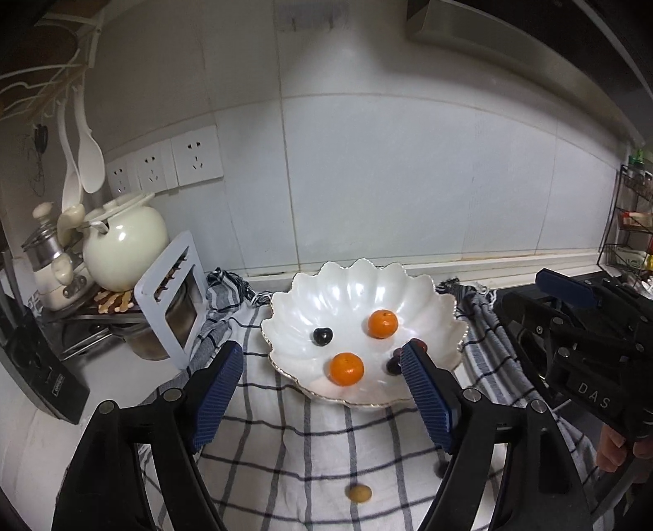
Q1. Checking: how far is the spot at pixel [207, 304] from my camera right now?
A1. 0.429 meters.

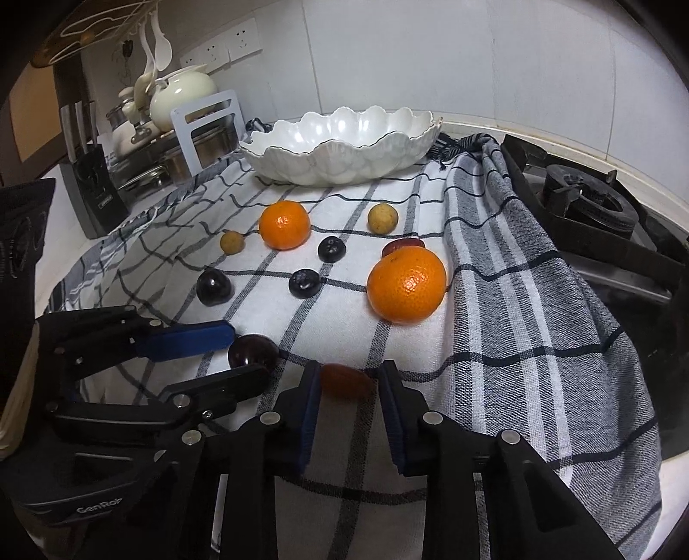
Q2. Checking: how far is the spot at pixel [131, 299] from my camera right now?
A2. 0.213 meters.

